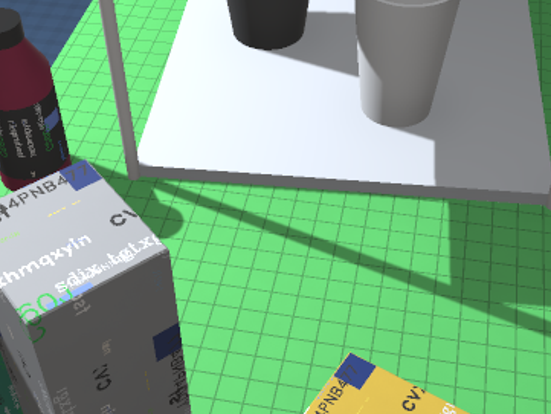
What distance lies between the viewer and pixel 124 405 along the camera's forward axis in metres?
0.407

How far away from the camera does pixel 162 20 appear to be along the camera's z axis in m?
0.837

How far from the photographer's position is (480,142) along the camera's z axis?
2.279 ft

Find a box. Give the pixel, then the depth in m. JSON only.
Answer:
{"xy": [90, 349], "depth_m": 0.369}

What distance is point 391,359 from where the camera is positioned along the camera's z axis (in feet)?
1.862

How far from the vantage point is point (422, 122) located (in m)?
0.712

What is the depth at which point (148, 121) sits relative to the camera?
0.717m

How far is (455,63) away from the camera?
767 mm

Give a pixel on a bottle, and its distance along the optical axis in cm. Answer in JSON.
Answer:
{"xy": [17, 101], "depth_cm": 61.7}

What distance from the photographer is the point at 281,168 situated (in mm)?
676
